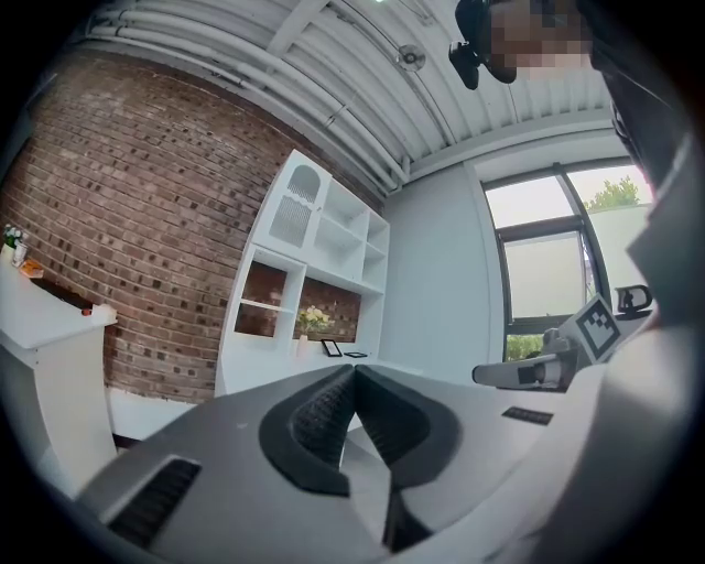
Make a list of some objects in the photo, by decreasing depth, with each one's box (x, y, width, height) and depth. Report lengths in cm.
black photo frame: [321, 339, 22, 18], 107.8 cm
small potted plant: [296, 306, 33, 51], 94.6 cm
flower vase: [296, 335, 12, 23], 90.0 cm
white shelf cabinet: [216, 151, 173, 244], 84.1 cm
white counter: [216, 336, 207, 61], 54.4 cm

